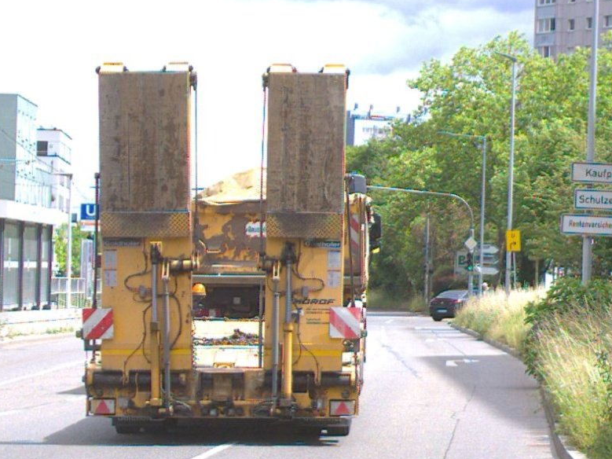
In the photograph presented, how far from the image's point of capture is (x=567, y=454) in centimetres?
2422

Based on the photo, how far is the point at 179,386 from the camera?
24226 mm

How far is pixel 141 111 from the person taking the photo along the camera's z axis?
24.2 m

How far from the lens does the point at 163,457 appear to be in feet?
76.0

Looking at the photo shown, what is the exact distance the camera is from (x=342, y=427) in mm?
25775

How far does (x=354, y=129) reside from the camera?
24225 mm

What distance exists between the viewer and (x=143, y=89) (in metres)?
24.2

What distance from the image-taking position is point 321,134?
24.3 metres

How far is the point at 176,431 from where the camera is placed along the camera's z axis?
26213 millimetres
